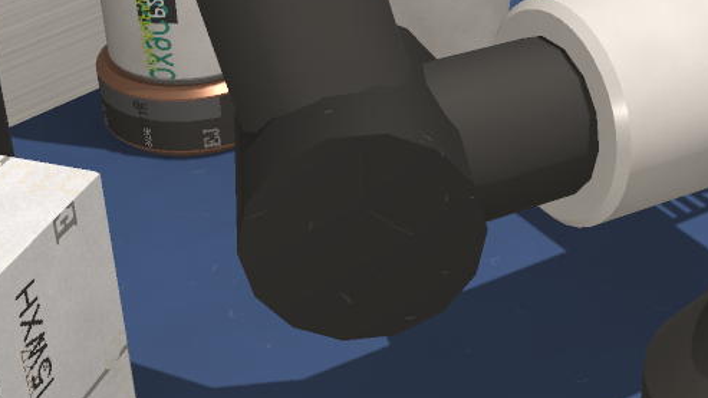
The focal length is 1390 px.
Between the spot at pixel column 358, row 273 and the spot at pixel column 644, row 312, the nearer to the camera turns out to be the spot at pixel column 358, row 273.
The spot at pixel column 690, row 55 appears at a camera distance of 41.2 centimeters.
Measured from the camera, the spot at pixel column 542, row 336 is 50.8 centimeters away.
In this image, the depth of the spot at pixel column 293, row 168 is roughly 35.9 centimeters.
